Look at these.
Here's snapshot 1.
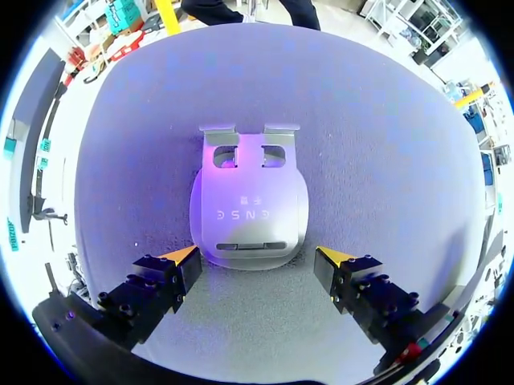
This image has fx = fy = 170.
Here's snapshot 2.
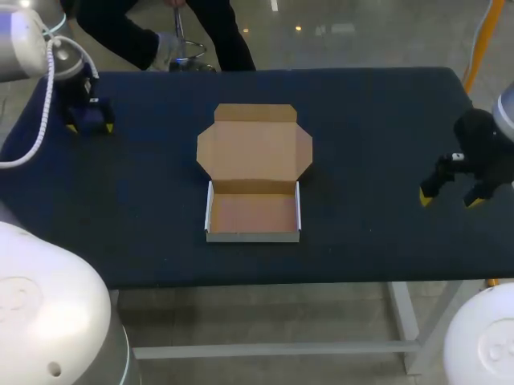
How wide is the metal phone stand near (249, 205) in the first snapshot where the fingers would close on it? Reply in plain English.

I'd estimate 84 millimetres.

